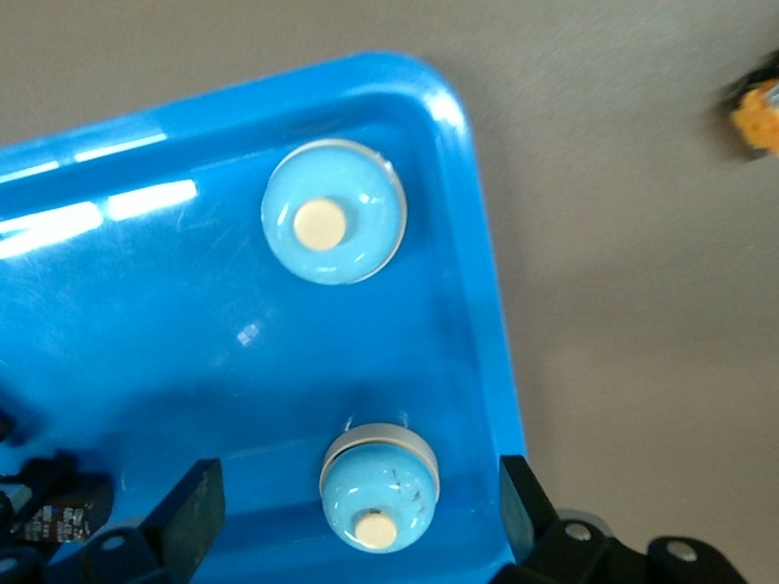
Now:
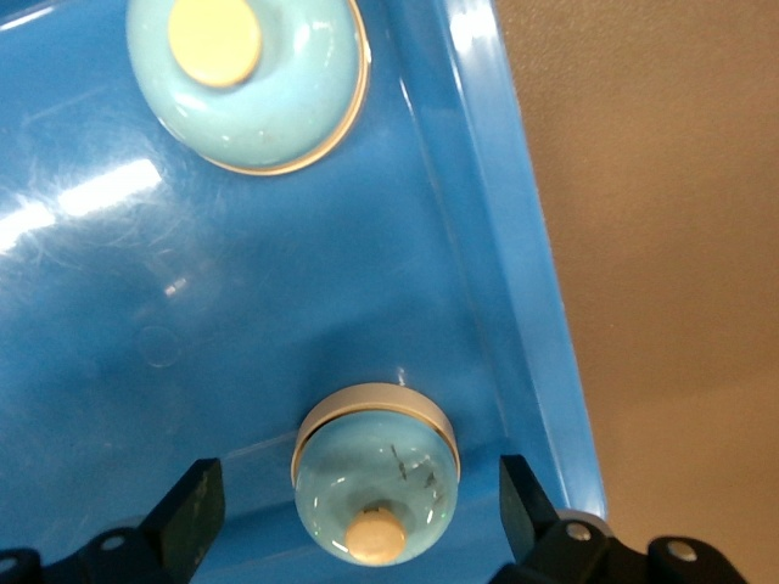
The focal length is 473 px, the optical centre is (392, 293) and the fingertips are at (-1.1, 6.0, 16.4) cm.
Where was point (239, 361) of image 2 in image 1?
[292, 397]
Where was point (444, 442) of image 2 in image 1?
[430, 470]
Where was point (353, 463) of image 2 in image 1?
[365, 479]
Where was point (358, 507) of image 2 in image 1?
[366, 510]
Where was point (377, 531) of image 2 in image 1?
[378, 527]
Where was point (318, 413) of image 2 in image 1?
[344, 439]
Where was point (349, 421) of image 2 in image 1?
[365, 449]
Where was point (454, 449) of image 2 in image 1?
[436, 475]
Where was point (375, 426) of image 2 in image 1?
[383, 454]
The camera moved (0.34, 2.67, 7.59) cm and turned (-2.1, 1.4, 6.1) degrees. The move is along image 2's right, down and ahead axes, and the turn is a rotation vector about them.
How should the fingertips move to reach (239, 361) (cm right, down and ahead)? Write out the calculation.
Match in image 1: (292, 397)
Lens distortion: small
Corrected for the turn = (292, 397) rotated by (2.1, -1.4, -6.1) degrees = (291, 390)
Parallax in x = 291 − 239 = 52 px
Pixels from centre = 291 − 392 = -101 px
Depth = (focal length × move right − pixels from centre × move ahead) / parallax = (473 × 0.34 − (-101) × 7.59) / 52 = (160.82 − (-766.59)) / 52 = 927.41 / 52 = 17.8 cm
Right of the camera = (x − centre x) × depth / focal length = (239 − 392) × 17.8 / 473 = -5.8 cm
Down from the camera = (y − centre y) × depth / focal length = (361 − 293) × 17.8 / 473 = 2.6 cm
Offset = (right, down, depth) − fingertips = (-5.8, 2.6, 17.8) − (-1.1, 6.0, 16.4) = (-4.7, -3.4, 1.4) cm
Is that point where the fingertips would close? no
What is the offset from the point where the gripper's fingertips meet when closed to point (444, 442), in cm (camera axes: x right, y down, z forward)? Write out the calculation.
Match in image 1: (430, 470)
Lens distortion: small
Corrected for the turn = (430, 470) rotated by (2.1, -1.4, -6.1) degrees = (435, 446)
Parallax in x = 435 − 444 = -9 px, too small to triangulate
Depth by eye ≈ 16.6 cm
Right of the camera = (x − centre x) × depth / focal length = (444 − 392) × 16.6 / 473 = 1.8 cm
Down from the camera = (y − centre y) × depth / focal length = (442 − 293) × 16.6 / 473 = 5.2 cm
Offset = (right, down, depth) − fingertips = (1.8, 5.2, 16.6) − (-1.1, 6.0, 16.4) = (2.9, -0.8, 0.2) cm
Is that point where the fingertips would close? maybe
